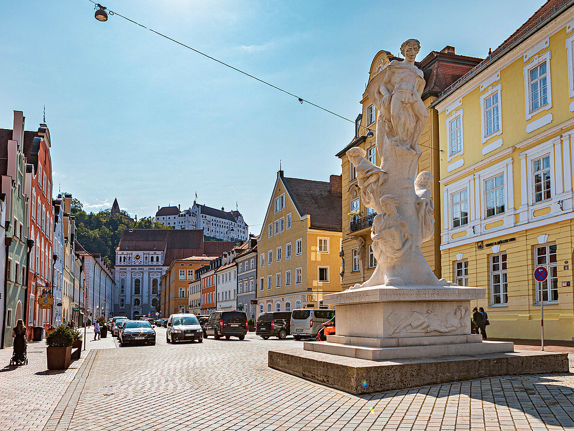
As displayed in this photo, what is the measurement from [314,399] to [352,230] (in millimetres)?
31833

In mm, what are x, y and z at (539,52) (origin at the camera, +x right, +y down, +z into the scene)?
(10205, -6589, 22977)

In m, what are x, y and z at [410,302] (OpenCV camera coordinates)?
(2.01, 1.41, 9.29)

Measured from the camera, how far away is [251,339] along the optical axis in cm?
3526

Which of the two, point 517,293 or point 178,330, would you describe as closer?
point 517,293

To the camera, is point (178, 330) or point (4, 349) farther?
point (178, 330)

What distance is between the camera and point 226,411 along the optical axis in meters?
7.46

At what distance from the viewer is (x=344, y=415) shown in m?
6.64

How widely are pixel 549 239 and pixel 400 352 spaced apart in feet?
51.9

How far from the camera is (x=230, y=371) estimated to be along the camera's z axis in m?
12.5

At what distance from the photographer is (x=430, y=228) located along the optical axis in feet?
33.9

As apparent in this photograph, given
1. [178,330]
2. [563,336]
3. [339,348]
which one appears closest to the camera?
[339,348]

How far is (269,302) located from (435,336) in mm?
47584

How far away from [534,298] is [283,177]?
34.2 m

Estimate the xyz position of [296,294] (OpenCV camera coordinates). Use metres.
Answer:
(0.81, 6.79, 49.18)

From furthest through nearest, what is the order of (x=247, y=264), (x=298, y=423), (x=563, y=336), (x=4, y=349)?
(x=247, y=264)
(x=4, y=349)
(x=563, y=336)
(x=298, y=423)

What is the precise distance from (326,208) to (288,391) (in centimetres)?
4342

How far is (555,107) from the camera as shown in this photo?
864 inches

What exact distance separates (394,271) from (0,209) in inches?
913

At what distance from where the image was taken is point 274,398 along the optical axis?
26.9 feet

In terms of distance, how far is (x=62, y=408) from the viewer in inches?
338

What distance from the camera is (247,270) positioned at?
214 ft
